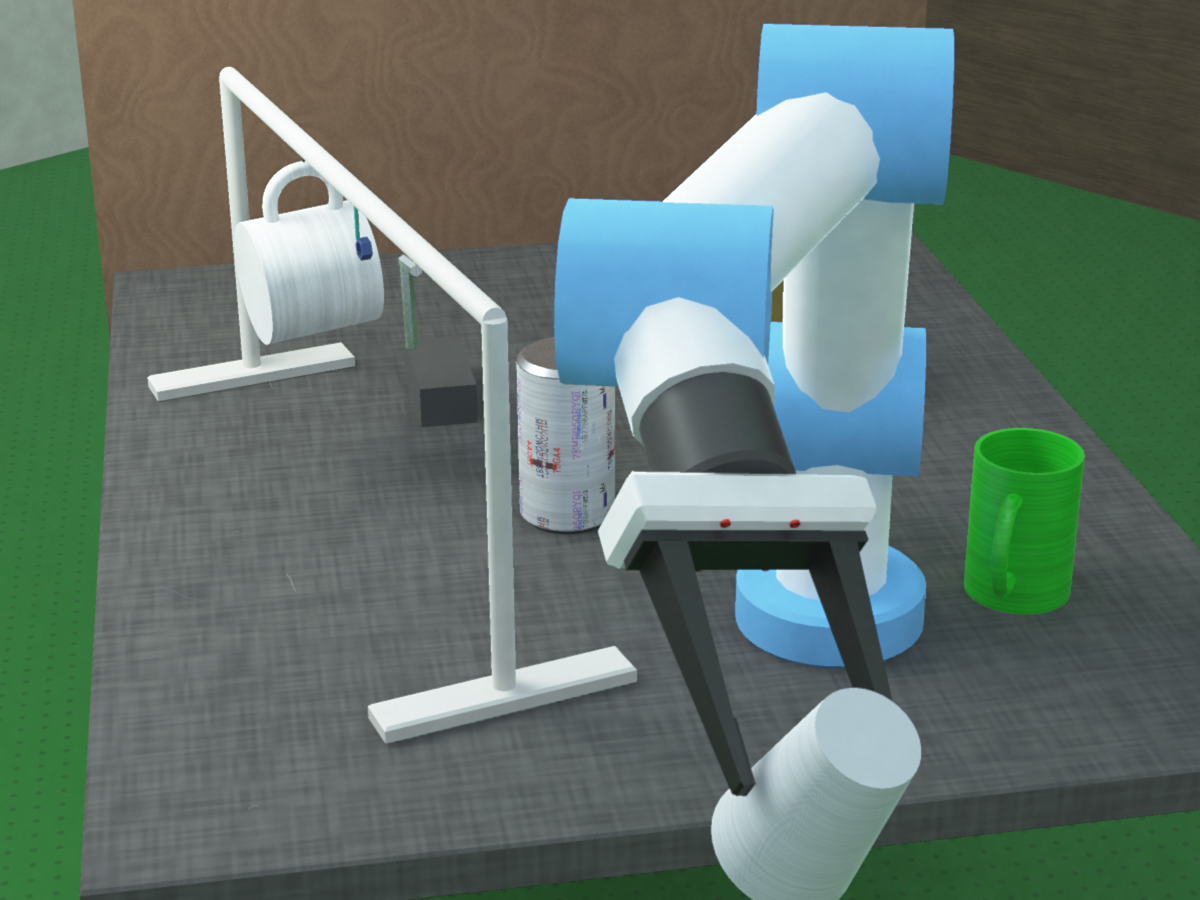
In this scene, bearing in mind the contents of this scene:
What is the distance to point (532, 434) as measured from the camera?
4.777 ft

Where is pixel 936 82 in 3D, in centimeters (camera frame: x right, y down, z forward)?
(16.9, -18.4, 108.9)

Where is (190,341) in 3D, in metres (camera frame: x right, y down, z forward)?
(-0.337, -0.089, 1.791)

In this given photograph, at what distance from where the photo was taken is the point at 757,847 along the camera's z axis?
2.916ft

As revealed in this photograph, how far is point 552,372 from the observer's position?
143.1cm

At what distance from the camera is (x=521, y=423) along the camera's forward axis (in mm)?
1464

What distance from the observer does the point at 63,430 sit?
10.294 ft

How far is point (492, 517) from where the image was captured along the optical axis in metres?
1.232

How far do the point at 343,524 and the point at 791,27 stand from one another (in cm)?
53.7

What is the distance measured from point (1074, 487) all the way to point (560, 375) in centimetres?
45.5

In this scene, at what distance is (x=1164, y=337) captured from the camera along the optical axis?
3.432 m

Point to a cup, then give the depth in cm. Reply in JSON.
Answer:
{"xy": [818, 800], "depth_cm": 85.8}

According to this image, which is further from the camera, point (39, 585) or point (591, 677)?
point (39, 585)

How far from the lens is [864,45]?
110.3cm

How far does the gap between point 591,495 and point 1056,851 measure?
962 mm

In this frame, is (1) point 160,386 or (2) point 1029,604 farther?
(1) point 160,386

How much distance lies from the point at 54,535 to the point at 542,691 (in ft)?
5.596

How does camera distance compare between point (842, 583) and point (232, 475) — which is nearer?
point (842, 583)
